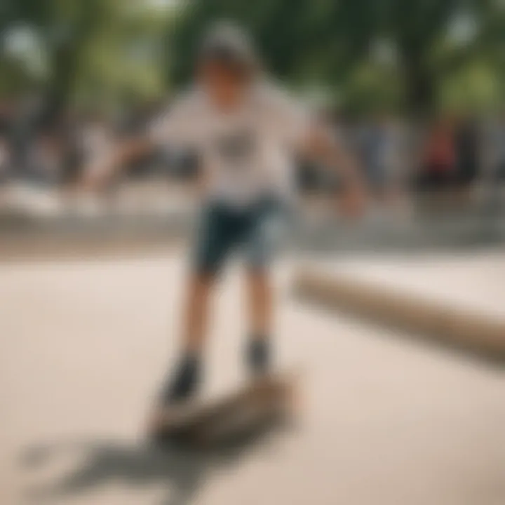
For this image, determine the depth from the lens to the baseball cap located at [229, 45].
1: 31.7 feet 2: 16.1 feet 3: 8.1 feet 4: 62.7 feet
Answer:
2
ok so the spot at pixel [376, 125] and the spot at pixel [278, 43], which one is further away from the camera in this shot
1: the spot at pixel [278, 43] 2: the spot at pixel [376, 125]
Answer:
2
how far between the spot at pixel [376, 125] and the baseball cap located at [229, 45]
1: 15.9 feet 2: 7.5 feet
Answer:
2
